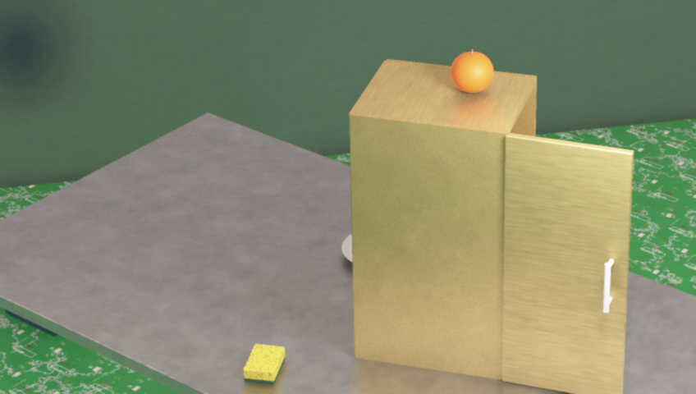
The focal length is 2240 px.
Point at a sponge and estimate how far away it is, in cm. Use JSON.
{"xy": [264, 364], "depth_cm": 435.1}
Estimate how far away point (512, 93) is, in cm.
422.3
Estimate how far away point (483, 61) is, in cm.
419.2
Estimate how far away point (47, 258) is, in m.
4.783
